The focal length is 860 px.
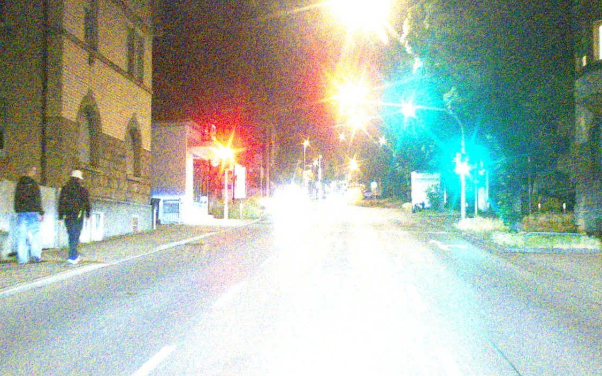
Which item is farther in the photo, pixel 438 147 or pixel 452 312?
pixel 438 147

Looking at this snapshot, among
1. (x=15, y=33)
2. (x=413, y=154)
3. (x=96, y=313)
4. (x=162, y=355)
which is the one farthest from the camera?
(x=413, y=154)

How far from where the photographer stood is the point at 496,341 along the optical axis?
9.10 m

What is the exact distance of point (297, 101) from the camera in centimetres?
5021

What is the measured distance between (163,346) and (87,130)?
52.2ft

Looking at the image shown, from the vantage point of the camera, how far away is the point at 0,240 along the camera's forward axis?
17053mm

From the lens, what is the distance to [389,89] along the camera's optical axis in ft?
246

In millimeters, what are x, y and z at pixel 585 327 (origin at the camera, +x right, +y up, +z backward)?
(3440, -1603, -10380)

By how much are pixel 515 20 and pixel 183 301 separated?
17089 millimetres

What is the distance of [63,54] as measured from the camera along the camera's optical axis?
2139 cm

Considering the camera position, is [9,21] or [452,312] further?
[9,21]

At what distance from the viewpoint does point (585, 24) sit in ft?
90.4

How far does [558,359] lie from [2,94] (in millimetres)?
16974

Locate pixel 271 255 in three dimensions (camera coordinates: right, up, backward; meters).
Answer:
(-0.72, -1.55, -20.85)

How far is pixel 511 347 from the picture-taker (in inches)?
346

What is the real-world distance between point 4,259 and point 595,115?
1916 cm

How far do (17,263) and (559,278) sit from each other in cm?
1058

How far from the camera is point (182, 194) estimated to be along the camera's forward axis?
3689 centimetres

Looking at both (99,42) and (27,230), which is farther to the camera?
(99,42)

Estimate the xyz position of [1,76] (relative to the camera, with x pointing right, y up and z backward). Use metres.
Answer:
(-7.36, 2.62, -21.43)

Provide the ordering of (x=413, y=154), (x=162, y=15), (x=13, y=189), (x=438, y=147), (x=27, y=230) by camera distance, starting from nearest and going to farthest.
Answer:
(x=27, y=230)
(x=13, y=189)
(x=162, y=15)
(x=438, y=147)
(x=413, y=154)

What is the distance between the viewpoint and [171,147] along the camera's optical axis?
37183 mm

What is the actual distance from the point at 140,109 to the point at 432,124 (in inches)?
1219
